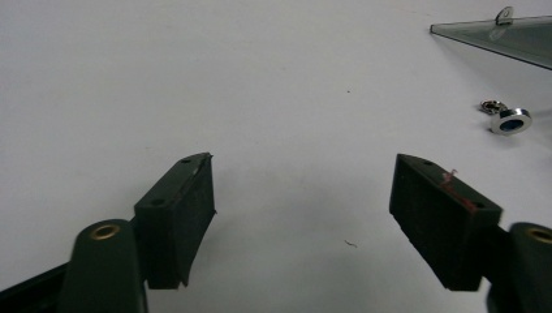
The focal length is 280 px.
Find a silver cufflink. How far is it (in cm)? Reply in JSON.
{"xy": [510, 120], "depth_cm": 16.3}
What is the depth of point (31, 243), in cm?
9.8
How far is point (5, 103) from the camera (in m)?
0.131
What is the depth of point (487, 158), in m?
0.157
